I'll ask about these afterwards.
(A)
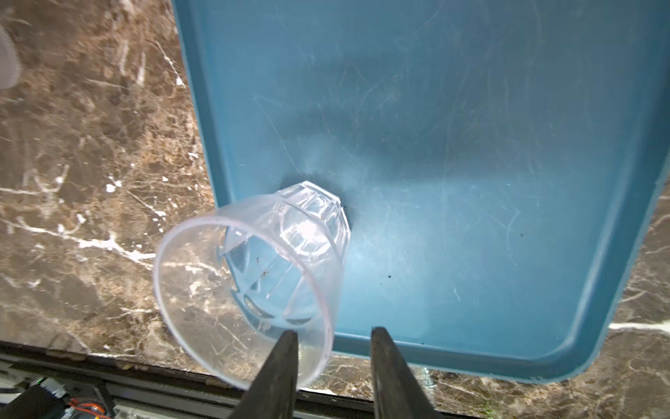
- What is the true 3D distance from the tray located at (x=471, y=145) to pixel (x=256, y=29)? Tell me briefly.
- About 150 mm apart.
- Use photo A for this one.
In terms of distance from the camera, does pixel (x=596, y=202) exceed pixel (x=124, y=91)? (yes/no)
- No.
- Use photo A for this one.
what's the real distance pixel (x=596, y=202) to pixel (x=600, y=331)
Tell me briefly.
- Straight line: 82 mm.
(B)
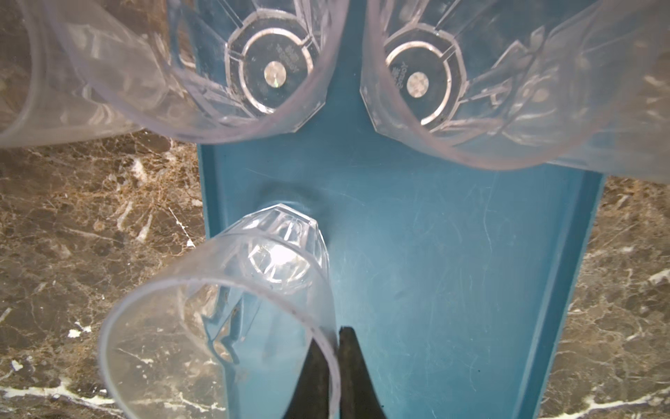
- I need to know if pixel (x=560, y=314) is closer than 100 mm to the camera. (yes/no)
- No.
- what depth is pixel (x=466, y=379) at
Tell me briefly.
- It's roughly 206 mm from the lens.
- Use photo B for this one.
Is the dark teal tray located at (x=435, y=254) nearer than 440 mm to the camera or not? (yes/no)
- Yes.
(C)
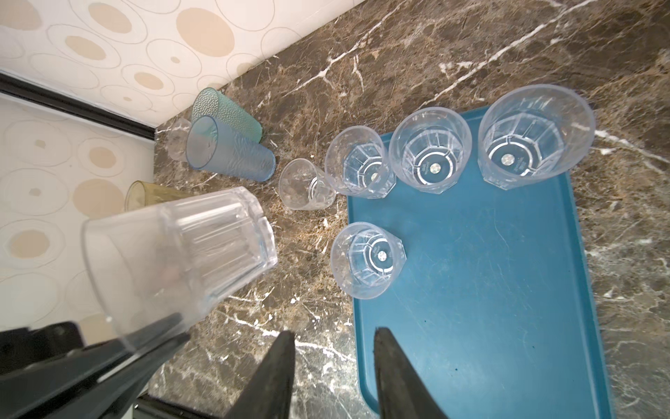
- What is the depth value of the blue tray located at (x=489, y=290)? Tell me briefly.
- The camera is 290 mm from the blue tray located at (x=489, y=290).
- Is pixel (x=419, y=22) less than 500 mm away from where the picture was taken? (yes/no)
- Yes.
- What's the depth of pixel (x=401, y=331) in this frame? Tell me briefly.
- Its depth is about 334 mm.
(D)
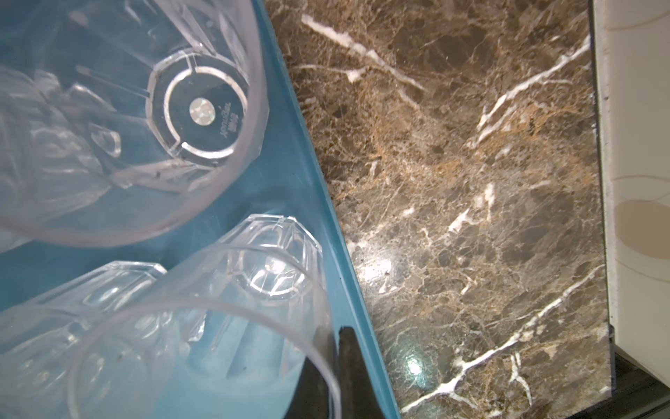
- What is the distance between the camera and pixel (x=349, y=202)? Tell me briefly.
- Looks like 164 mm.
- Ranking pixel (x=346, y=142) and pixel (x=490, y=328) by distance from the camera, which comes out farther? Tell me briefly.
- My answer is pixel (x=490, y=328).
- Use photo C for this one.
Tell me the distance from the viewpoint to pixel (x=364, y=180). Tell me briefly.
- About 380 mm from the camera.
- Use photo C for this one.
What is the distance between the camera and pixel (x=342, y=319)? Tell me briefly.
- Pixel (x=342, y=319) sits about 384 mm away.
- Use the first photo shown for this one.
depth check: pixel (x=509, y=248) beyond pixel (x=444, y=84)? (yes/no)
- Yes.
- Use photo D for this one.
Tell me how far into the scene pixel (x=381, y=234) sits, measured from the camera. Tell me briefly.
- Roughly 173 mm.
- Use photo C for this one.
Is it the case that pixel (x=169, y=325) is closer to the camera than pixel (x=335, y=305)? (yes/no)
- Yes.
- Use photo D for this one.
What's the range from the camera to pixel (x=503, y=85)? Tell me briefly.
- Around 159 mm.
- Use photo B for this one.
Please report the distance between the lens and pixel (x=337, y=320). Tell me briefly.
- It's about 188 mm away.
